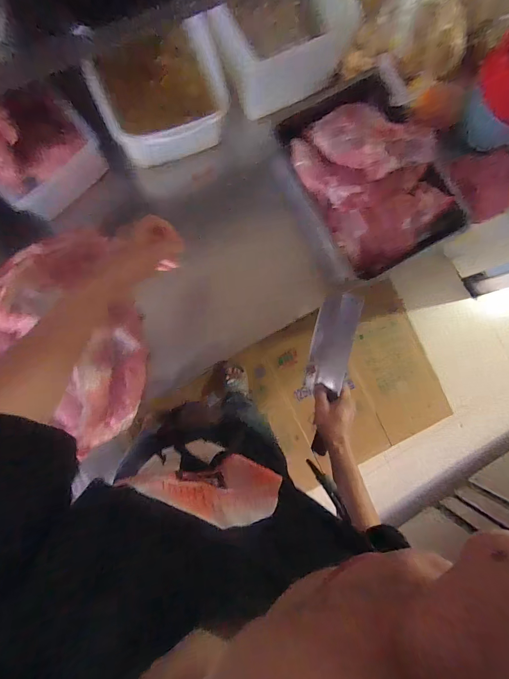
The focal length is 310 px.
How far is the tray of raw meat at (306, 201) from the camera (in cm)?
61.1
